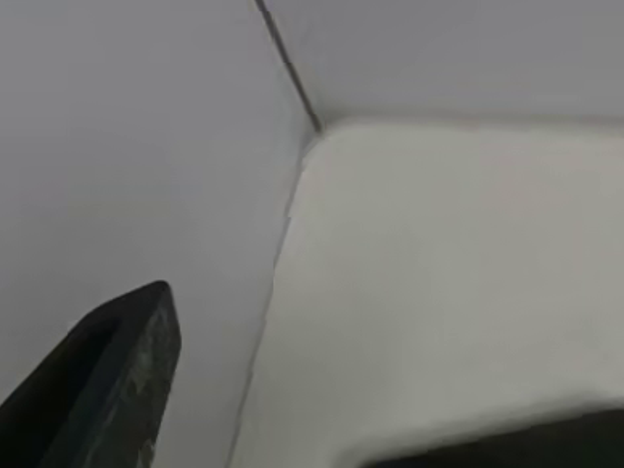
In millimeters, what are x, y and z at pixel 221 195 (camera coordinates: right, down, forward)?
(-37, -16, 459)

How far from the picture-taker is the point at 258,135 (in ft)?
1.61

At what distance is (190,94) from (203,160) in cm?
2.9

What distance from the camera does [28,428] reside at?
9.9 cm

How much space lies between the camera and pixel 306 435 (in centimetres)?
47.6

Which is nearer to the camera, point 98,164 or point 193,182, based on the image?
point 98,164

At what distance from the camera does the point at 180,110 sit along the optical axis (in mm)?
421

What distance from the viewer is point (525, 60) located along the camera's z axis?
0.48 metres

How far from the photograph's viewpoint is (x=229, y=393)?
47.5 cm

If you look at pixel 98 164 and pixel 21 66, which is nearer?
pixel 21 66

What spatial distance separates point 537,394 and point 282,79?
0.20m

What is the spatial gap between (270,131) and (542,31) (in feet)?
0.45

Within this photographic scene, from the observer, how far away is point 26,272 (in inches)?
13.20

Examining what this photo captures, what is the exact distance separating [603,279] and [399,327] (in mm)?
99

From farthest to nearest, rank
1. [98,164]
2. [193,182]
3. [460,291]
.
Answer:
[460,291]
[193,182]
[98,164]

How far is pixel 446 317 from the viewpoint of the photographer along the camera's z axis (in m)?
0.49

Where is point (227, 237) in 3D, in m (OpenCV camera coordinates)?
(-0.035, 0.002, 0.468)

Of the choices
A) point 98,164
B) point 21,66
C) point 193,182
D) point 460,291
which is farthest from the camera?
point 460,291

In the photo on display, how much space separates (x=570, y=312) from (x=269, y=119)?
0.17m

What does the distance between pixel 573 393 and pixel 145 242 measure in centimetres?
19.6

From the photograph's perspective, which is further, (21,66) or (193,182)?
(193,182)

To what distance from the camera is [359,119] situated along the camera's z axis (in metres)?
0.56

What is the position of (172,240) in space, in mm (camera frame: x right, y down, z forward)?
(-52, 3, 420)
